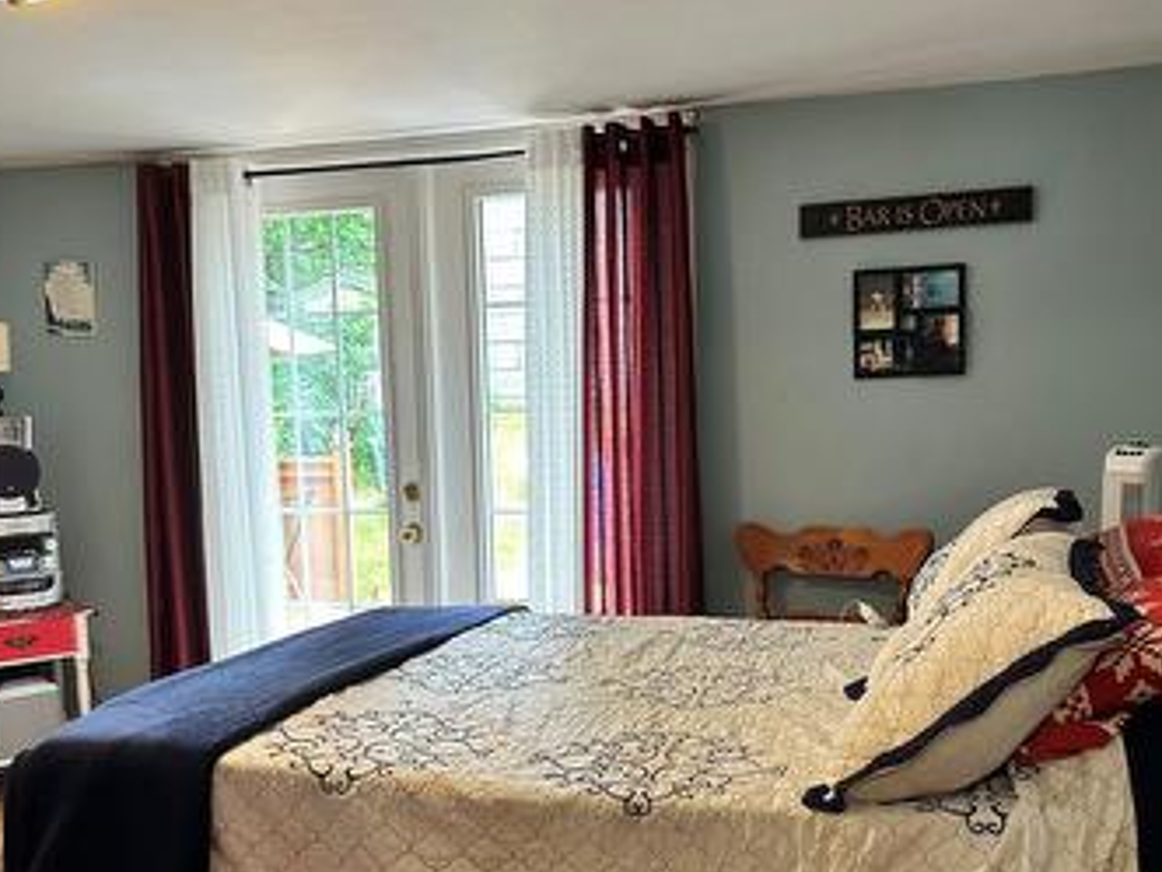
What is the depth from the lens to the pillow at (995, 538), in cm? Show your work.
Edge pixels: (905, 601), (1078, 499)
Actual size parallel to the image plane ~ 40.0 cm
Size in pixels = sqrt((1078 - 905)**2 + (601 - 499)**2) = 201 px
Focal length ~ 1280 px
Distance = focal length * actual size / size in pixels = 1280 * 40.0 / 201 = 254.7 cm
